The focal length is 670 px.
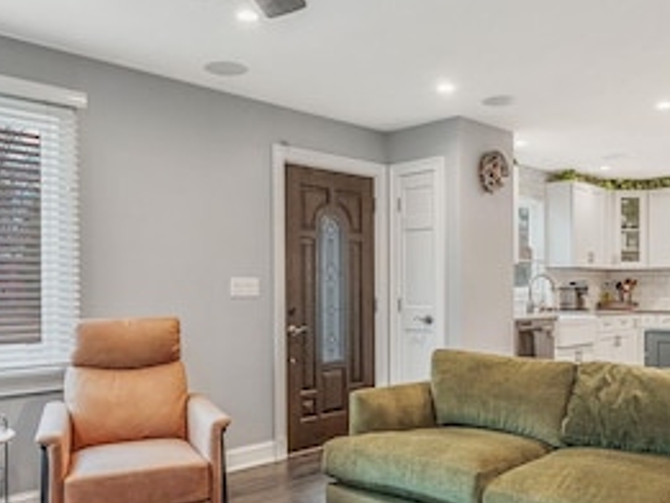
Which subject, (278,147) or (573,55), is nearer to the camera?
(573,55)

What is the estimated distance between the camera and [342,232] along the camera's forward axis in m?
5.18

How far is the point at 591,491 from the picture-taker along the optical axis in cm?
232

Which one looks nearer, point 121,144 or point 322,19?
point 322,19

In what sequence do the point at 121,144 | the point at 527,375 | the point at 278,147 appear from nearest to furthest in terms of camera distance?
the point at 527,375 < the point at 121,144 < the point at 278,147

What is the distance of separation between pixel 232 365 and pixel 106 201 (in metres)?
1.31

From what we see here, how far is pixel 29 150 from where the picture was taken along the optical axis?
3.72m

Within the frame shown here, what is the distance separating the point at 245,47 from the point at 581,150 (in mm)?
3708

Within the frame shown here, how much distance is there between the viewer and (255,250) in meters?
4.60

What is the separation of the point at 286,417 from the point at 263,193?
5.19 ft

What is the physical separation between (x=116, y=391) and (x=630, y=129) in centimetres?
437

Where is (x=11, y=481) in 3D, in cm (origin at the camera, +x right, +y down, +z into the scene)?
(-164, 119, 346)

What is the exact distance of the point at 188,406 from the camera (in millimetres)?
3300

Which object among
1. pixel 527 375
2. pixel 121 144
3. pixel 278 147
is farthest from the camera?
pixel 278 147

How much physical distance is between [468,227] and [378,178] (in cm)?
88

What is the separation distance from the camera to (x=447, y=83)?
167 inches

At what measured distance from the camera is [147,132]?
4.14 m

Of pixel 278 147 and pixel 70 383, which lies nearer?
pixel 70 383

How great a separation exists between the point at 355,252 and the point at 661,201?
432cm

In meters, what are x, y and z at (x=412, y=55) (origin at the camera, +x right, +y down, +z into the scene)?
(0.44, -1.07, 3.75)

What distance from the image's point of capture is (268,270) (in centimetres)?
467

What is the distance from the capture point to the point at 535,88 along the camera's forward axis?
4321mm

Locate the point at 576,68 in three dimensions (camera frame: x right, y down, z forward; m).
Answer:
(1.43, -1.07, 3.92)
